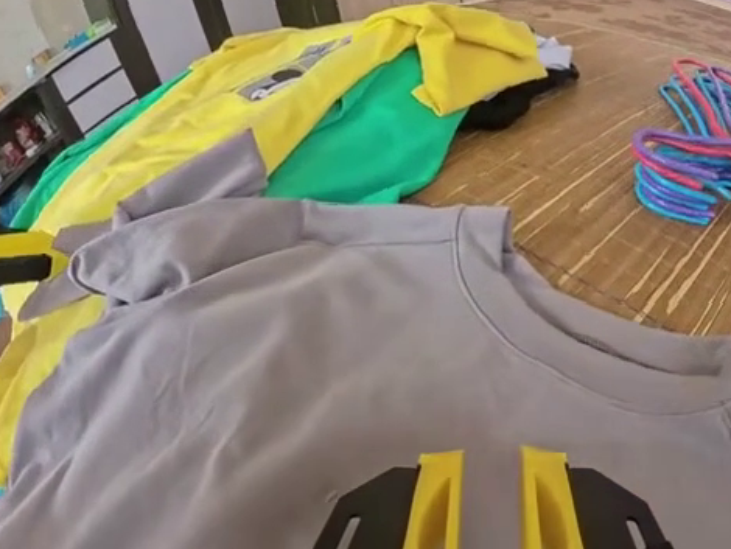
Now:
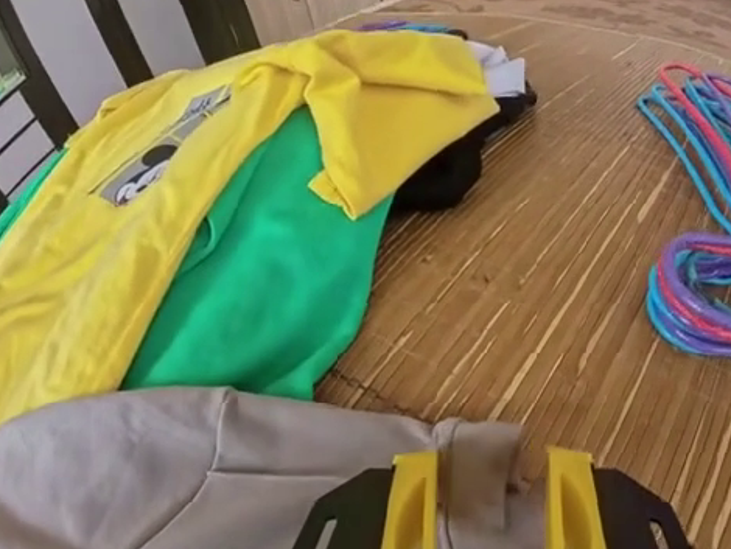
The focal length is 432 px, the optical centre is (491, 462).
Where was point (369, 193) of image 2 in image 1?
[452, 102]
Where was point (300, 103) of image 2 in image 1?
[412, 43]
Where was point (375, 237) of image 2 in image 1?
[450, 133]
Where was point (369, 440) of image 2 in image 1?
[434, 216]
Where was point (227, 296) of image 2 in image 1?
[347, 145]
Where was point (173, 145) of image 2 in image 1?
[298, 69]
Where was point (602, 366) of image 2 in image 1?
[597, 212]
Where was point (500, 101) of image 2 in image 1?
[548, 70]
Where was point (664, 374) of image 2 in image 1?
[642, 222]
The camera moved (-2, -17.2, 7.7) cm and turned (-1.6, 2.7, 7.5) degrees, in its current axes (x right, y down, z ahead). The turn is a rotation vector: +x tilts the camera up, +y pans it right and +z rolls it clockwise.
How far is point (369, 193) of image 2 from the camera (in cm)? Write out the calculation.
In image 1: (452, 102)
Lens distortion: too large to triangulate
Depth by eye ≈ 23.8 cm
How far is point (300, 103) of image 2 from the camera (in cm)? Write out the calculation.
In image 1: (412, 43)
Lens distortion: too large to triangulate
Depth by eye ≈ 21.8 cm
